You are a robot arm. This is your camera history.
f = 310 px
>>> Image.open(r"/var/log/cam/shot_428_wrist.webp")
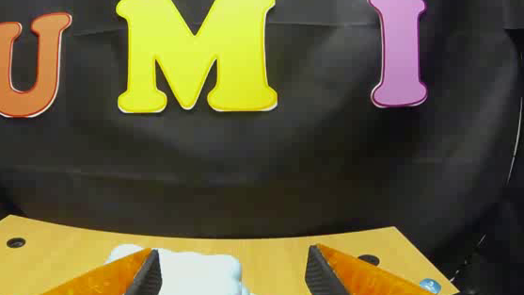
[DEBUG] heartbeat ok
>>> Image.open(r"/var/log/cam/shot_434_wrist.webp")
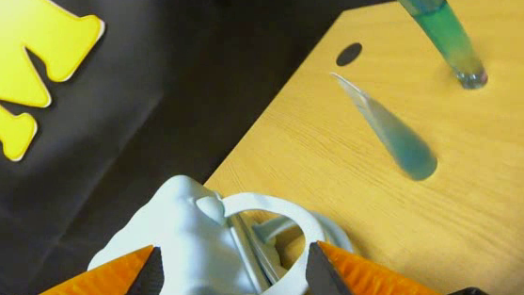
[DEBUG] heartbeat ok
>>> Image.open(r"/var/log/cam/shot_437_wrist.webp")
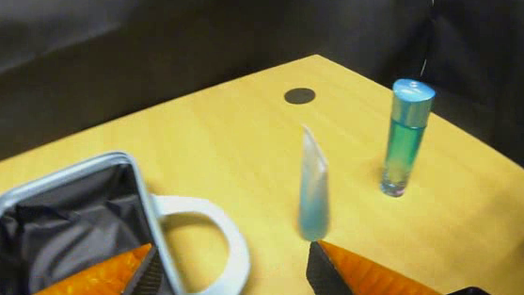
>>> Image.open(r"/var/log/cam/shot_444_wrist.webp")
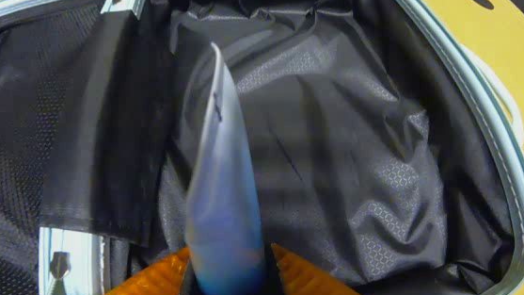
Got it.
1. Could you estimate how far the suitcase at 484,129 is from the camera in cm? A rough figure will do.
About 13 cm.
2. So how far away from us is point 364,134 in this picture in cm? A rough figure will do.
Roughly 19 cm from the viewpoint.
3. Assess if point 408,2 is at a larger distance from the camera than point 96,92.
Yep.
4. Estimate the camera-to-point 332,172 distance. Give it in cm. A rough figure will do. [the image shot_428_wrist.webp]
Roughly 64 cm.
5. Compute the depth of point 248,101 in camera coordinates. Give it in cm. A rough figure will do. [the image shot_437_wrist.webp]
It's roughly 47 cm from the lens.
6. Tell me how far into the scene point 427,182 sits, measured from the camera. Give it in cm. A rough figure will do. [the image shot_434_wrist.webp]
Looks like 24 cm.
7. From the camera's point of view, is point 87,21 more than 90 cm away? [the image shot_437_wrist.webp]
Nope.
